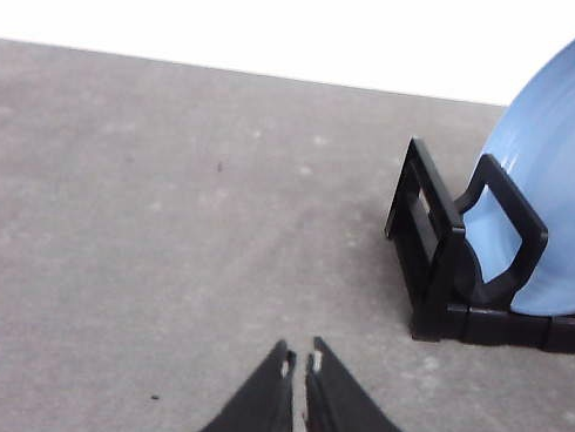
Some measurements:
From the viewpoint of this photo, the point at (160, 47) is seventy centimetres away.
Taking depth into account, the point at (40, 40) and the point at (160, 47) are fifteen centimetres apart.
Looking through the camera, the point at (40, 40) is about seventy centimetres away.
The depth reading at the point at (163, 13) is sixty-eight centimetres.
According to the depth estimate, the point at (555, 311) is twenty-eight centimetres from the camera.
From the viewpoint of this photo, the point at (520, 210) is thirty-one centimetres away.
